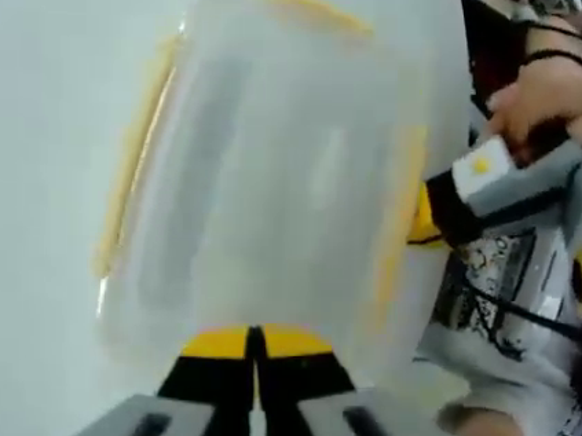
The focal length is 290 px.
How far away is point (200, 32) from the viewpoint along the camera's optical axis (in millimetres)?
167

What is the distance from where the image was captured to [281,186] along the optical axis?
194 millimetres

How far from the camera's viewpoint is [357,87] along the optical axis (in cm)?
20.6

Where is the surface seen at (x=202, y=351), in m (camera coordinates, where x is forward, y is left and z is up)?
(0.083, 0.027, -0.043)

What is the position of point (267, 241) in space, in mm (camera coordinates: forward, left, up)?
(194, 15, -16)

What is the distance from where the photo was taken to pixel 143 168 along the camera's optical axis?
0.166 meters

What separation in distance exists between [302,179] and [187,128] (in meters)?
0.084

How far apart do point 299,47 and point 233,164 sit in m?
0.102

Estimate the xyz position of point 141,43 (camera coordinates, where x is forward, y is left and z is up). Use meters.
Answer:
(0.155, 0.101, 0.121)

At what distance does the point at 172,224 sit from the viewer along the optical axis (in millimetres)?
175

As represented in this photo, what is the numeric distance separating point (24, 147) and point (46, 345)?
0.507 ft

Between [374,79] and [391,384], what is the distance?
28.3cm

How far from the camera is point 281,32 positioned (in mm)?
184

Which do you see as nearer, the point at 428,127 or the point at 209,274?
the point at 209,274

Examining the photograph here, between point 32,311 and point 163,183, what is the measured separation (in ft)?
0.490

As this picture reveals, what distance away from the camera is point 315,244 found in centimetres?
20.5

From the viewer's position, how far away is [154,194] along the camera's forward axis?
0.169 metres

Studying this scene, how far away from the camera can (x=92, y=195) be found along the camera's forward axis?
157mm

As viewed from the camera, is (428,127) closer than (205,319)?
No

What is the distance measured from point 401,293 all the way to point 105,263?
0.231 m
